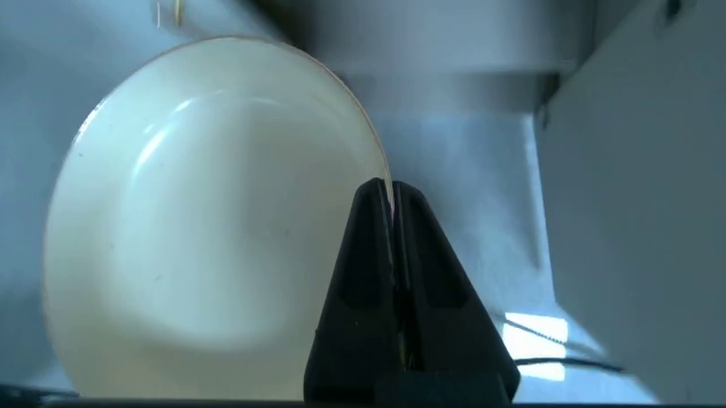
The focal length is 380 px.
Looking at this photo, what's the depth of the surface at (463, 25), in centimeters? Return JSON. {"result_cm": 53.4}
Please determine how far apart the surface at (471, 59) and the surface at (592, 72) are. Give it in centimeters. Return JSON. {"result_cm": 15.6}
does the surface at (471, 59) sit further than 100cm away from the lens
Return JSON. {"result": false}
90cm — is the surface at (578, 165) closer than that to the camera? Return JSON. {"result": true}
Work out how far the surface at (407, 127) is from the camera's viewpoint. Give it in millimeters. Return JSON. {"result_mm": 987}
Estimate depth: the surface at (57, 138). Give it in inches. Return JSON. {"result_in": 27.1}
